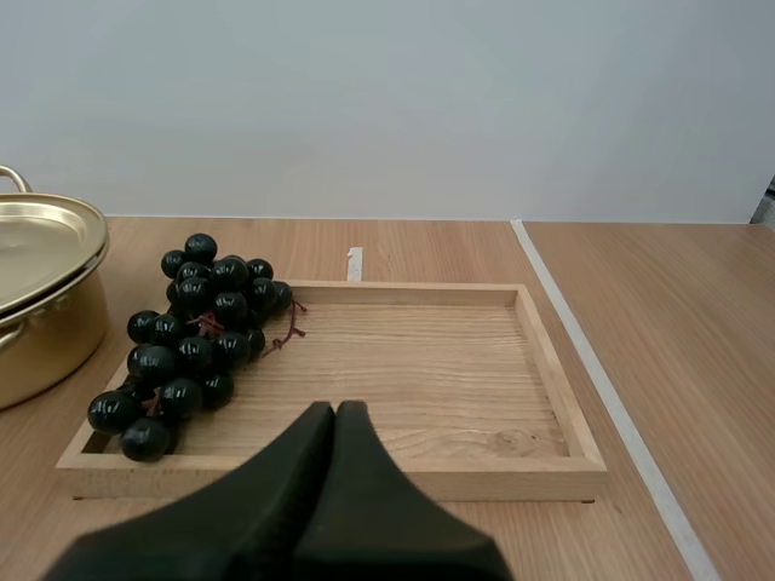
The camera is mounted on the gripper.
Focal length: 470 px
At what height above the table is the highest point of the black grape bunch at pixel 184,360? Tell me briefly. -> Its top is 62 mm up.
